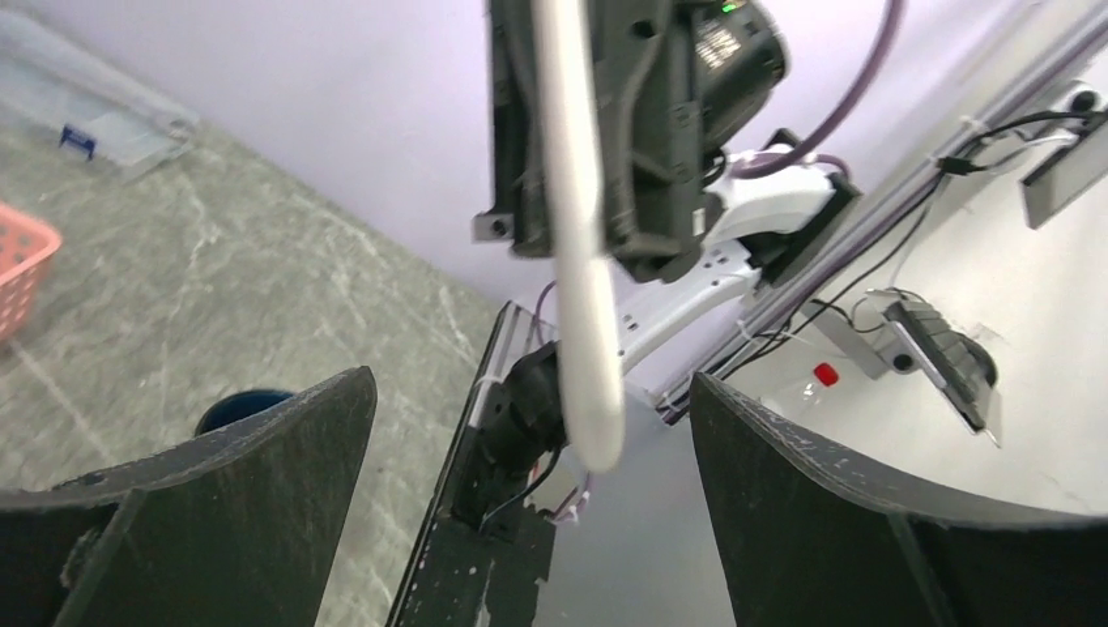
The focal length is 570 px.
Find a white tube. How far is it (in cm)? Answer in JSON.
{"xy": [589, 369], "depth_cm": 13.3}
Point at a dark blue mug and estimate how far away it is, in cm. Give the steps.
Pixel: (251, 397)
Edge pixels: (199, 422), (277, 390)
Apparent span = √((277 − 199)² + (422 − 390)²) = 84 px
Real span ≈ 5.0 cm
Depth = focal length × real span / apparent span = 570 × 5.0 / 84 = 33.9 cm
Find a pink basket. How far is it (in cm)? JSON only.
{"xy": [29, 238], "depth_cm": 37.3}
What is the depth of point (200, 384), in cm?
46.5
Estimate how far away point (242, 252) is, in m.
0.599
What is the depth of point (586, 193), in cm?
11.1
